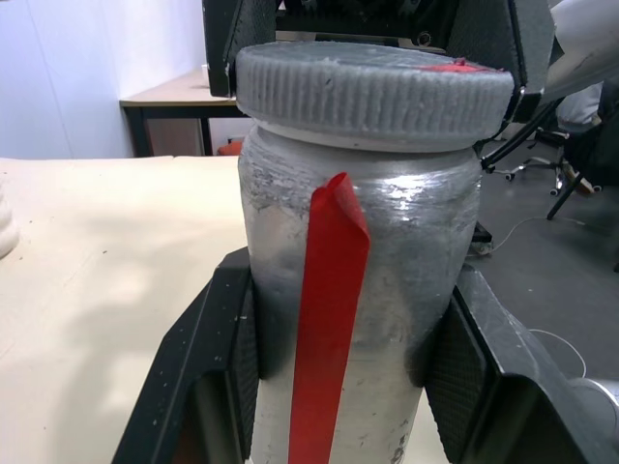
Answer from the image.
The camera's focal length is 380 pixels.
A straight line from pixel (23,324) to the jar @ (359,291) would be 37 cm long.
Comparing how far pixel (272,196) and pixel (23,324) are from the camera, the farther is pixel (23,324).
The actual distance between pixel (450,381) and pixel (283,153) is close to 5 cm.
